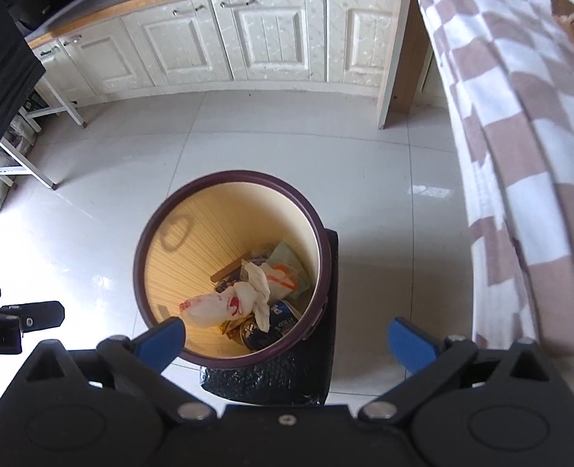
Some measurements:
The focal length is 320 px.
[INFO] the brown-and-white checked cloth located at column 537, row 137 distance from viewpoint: 11.6 centimeters
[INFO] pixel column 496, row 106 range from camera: 13.5 centimeters
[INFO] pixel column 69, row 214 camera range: 101.8 centimeters
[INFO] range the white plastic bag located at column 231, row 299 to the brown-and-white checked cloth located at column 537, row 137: 43.5 centimeters
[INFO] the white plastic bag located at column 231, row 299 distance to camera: 46.7 centimeters
